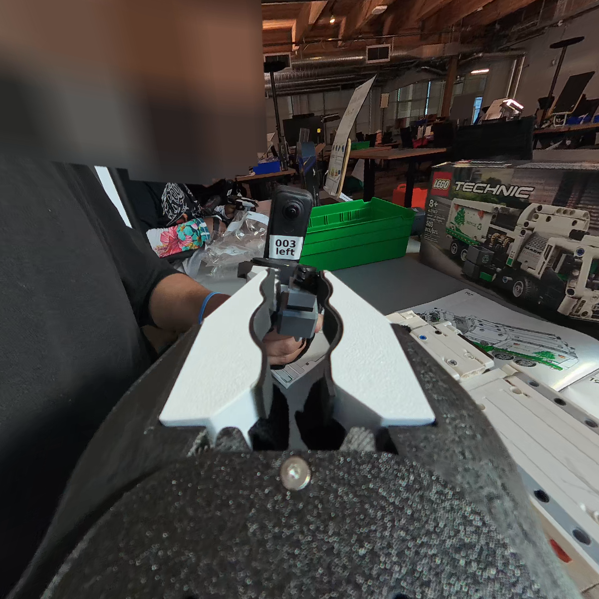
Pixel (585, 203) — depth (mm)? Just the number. 291
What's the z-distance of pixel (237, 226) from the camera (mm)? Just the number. 636
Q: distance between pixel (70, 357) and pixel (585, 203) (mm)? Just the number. 548
